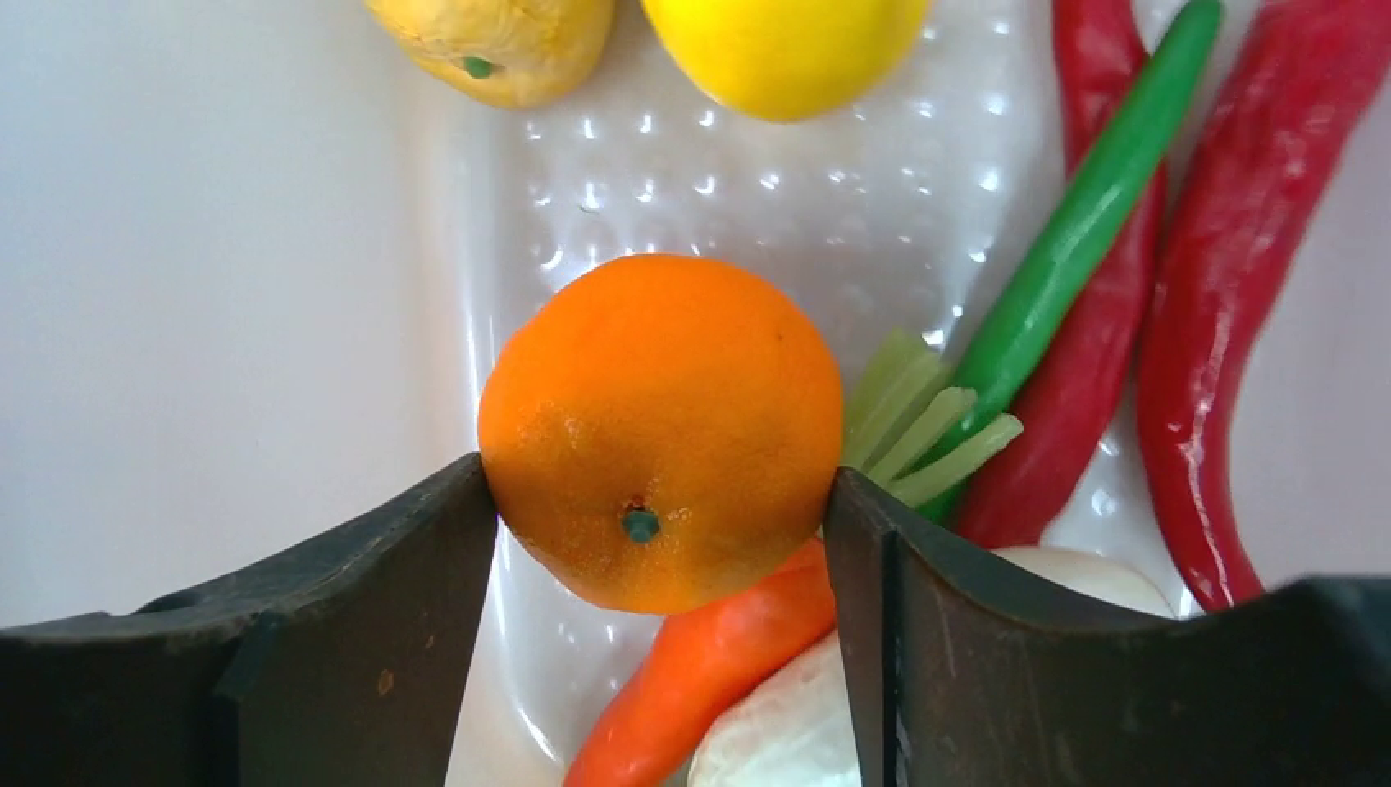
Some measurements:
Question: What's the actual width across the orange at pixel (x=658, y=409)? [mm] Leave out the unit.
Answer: 66

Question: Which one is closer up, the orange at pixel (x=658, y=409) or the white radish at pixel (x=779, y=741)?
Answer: orange

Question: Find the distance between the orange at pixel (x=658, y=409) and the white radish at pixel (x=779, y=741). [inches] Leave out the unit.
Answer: 3.6

